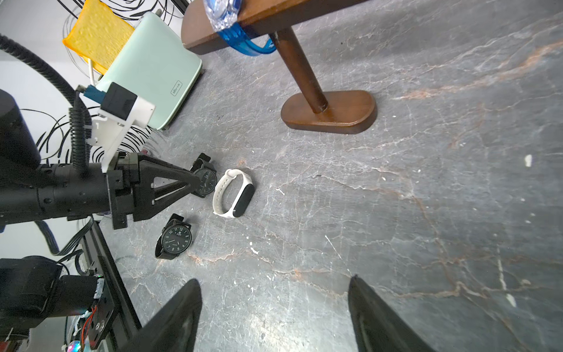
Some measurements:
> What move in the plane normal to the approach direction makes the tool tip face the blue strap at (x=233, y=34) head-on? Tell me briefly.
About 3.5 cm left and 11.1 cm up.
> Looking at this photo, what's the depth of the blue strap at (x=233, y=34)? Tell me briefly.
Approximately 15.7 cm.
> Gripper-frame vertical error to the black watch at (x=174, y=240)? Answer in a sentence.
Move the gripper 12.1 cm down.
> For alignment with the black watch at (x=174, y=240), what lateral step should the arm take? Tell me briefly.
About 15.0 cm left.
